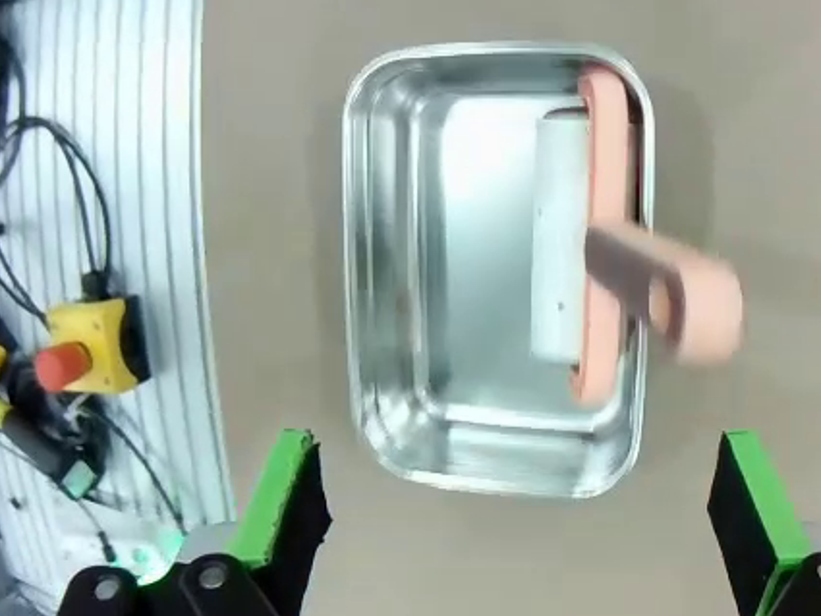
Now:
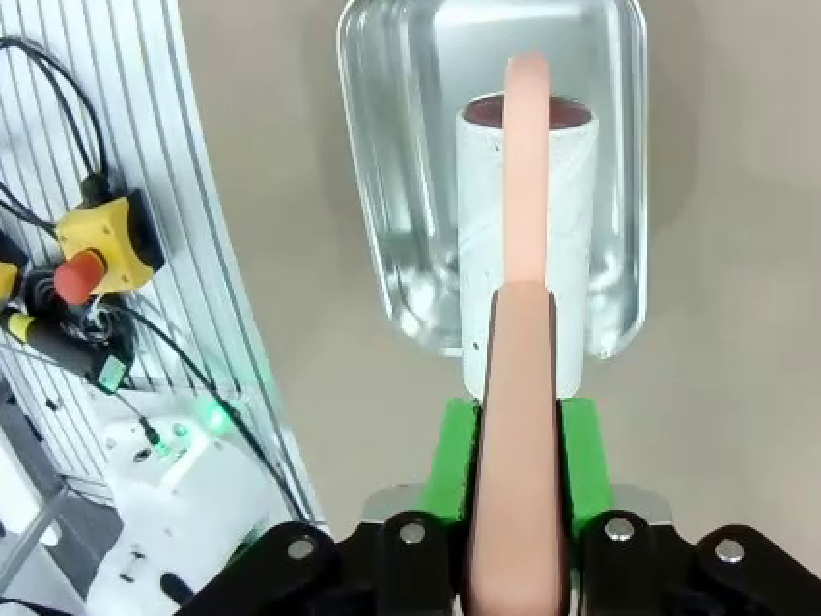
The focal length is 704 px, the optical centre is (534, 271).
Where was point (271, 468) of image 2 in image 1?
hidden
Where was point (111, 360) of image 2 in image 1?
[80, 464]
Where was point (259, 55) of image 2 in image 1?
[269, 145]
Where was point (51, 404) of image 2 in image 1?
[15, 502]
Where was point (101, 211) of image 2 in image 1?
[95, 307]
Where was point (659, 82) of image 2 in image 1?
[667, 204]
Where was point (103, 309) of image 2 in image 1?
[81, 413]
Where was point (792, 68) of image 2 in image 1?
[805, 194]
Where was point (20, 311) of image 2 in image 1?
[0, 397]
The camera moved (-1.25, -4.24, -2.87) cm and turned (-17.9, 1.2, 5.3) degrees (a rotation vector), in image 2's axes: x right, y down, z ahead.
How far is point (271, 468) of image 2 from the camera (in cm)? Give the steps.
In image 1: hidden, so can't triangulate
Estimated depth ≈ 69.9 cm
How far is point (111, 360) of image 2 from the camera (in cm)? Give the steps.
In image 1: (80, 464)
Lens distortion: too large to triangulate
Estimated depth ≈ 61.4 cm
